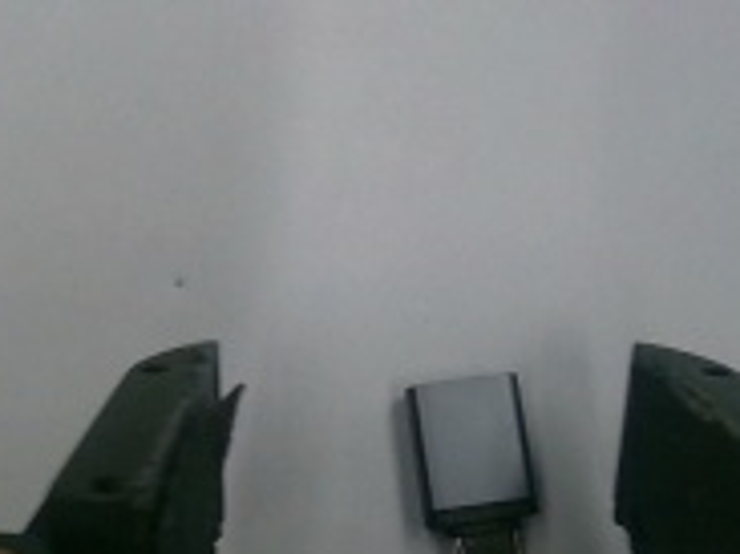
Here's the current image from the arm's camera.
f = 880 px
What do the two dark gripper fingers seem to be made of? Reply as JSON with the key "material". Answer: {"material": "plastic"}
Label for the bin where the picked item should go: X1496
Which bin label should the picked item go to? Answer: It should go to the bin labelled X1496.
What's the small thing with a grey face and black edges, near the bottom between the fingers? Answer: It looks like a small USB adapter.
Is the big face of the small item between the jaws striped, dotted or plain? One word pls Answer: Plain
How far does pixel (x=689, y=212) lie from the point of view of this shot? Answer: About 0.127 metres.
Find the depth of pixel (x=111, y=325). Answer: About 0.121 metres.
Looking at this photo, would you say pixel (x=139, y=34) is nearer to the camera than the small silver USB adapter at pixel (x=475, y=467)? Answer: No.
